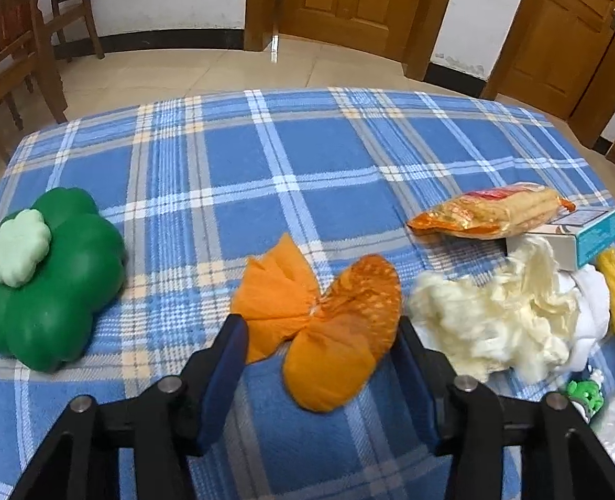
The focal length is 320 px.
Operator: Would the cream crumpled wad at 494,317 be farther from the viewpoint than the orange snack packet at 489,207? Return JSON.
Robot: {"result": false}
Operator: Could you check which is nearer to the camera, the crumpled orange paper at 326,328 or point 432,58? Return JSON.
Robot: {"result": "crumpled orange paper at 326,328"}
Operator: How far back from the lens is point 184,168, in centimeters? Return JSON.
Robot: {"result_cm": 17.8}
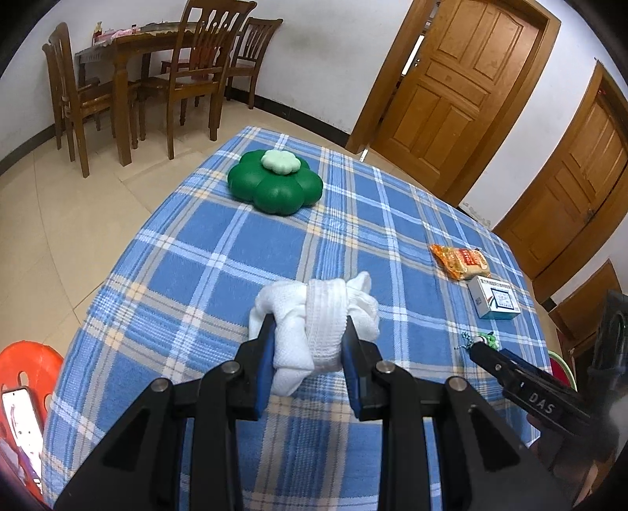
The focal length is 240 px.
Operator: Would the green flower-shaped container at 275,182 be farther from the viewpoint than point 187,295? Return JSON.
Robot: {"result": true}
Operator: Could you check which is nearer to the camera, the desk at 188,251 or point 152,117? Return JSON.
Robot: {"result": "desk at 188,251"}
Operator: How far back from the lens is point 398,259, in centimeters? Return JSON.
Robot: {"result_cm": 23.5}
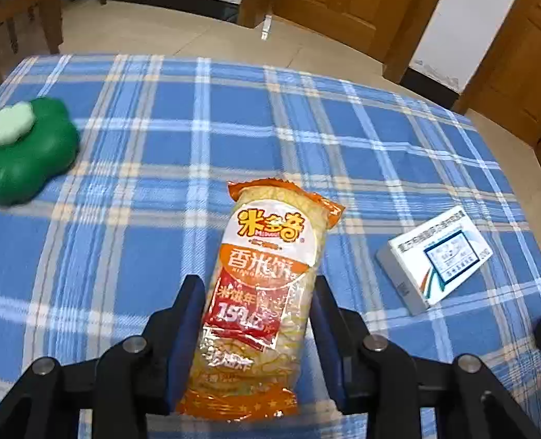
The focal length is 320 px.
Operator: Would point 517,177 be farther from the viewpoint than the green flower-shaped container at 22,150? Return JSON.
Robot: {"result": true}
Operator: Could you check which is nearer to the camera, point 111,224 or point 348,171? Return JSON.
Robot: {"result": "point 111,224"}
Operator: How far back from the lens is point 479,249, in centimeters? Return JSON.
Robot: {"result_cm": 19.8}
